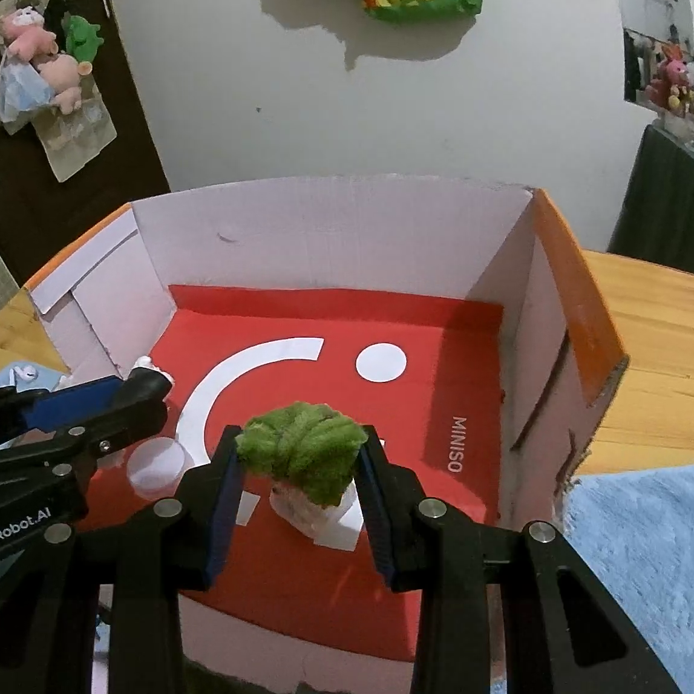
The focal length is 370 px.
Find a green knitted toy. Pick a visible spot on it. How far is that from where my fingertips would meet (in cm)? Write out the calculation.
Where the fingertips would meet: at (299, 444), depth ≈ 12.9 cm
Green knitted toy: at (304, 445), depth ≈ 10.2 cm
Ahead = object depth - fingertip depth = 10.2 - 12.9 = -2.7 cm
Right of the fingertips ≈ 0.1 cm
Down from the fingertips ≈ -0.7 cm
Straight-line distance = √(ahead² + right² + down²) = √((-2.7)² + 0.1² + (-0.7)²) = 2.8 cm
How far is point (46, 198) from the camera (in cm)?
98.2
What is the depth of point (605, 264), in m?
0.271
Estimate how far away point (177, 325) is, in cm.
30.7
